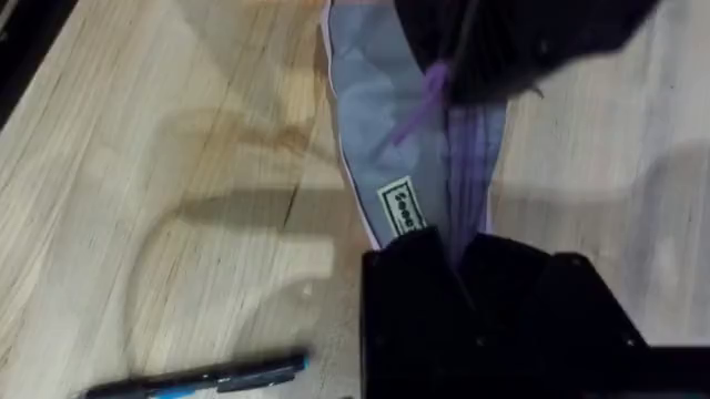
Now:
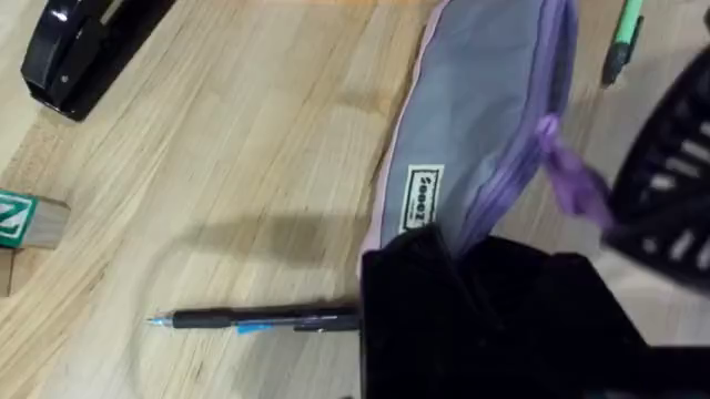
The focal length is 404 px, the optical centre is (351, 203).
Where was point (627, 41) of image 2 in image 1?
hidden
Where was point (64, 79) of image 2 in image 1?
out of view
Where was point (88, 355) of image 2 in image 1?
out of view
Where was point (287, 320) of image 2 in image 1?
[208, 383]
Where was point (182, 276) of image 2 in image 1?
[93, 350]
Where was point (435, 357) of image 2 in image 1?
on the gripper
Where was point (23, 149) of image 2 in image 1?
out of view
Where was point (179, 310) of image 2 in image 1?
[92, 386]
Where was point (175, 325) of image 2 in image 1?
out of view
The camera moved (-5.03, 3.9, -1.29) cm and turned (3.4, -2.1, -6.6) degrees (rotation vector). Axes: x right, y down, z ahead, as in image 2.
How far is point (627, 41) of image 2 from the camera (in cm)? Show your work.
Same point in image 1: hidden, so can't triangulate
Estimated depth ~ 30.2 cm
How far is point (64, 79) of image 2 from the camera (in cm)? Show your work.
Same point in image 1: out of view, so can't triangulate
Estimated depth ~ 25.5 cm
